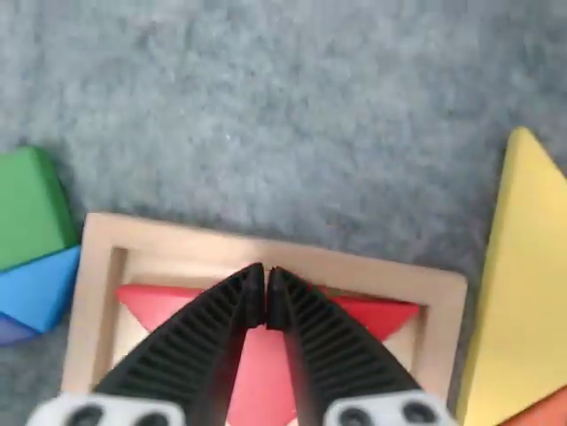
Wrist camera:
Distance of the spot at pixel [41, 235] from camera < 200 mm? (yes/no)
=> Yes.
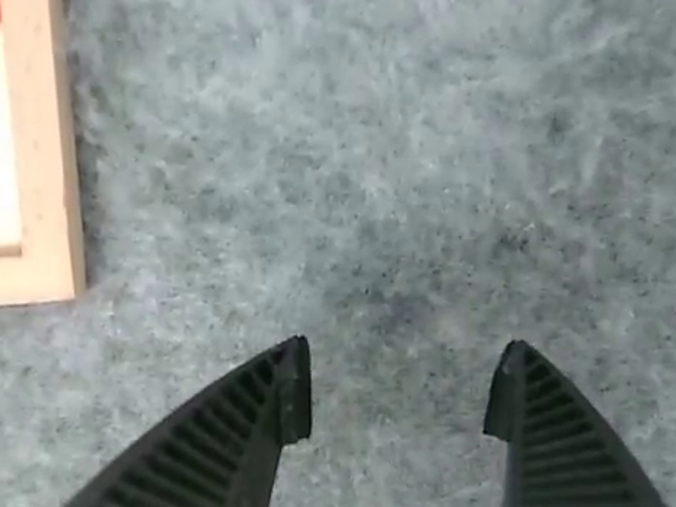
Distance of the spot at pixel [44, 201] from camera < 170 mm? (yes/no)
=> Yes.
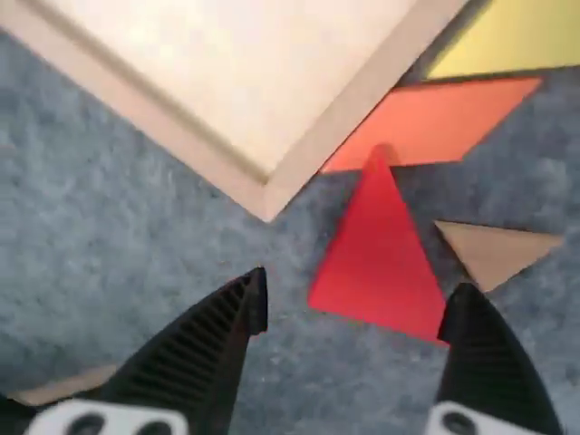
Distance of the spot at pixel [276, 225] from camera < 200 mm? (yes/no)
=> Yes.
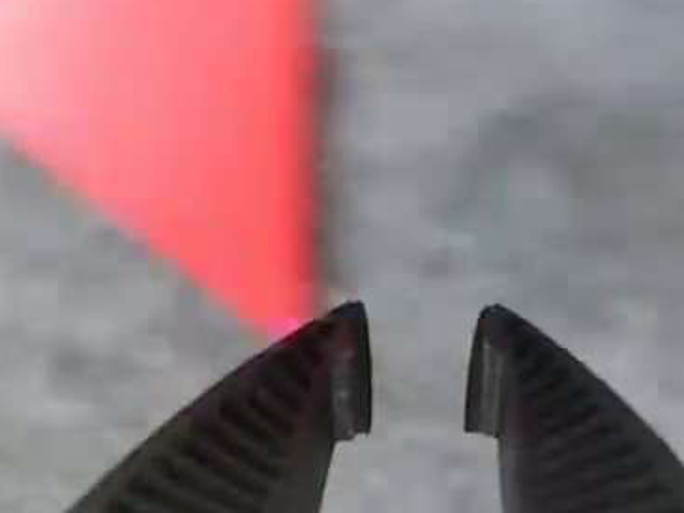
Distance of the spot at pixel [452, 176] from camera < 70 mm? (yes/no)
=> No.
